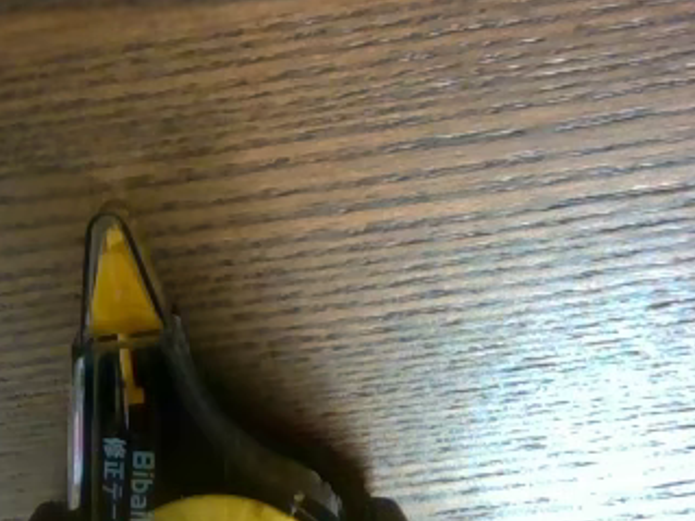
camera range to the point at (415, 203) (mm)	89
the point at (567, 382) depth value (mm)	99
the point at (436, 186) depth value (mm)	89
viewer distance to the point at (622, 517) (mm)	107
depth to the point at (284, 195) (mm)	86
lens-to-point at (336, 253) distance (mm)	89
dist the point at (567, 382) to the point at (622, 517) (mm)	24
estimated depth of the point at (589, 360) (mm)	99
